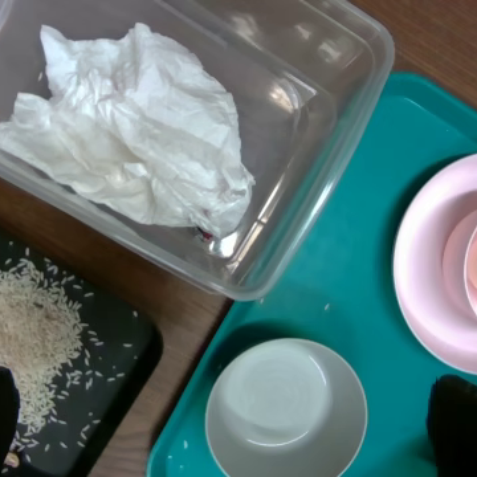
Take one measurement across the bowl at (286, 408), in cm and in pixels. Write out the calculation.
Real size: about 12.6 cm
Edge pixels: (207, 408), (366, 408)
Apparent size = 366 - 207 = 159 px
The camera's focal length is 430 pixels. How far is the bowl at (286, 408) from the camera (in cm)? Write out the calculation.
Distance from the camera = focal length * real size / apparent size = 430 * 12.6 / 159 = 34.1 cm
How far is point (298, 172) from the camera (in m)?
0.35
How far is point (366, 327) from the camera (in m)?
0.37
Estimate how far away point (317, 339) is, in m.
0.36
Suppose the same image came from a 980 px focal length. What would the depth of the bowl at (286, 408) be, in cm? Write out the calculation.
Distance from the camera = focal length * real size / apparent size = 980 * 12.6 / 159 = 77.7 cm
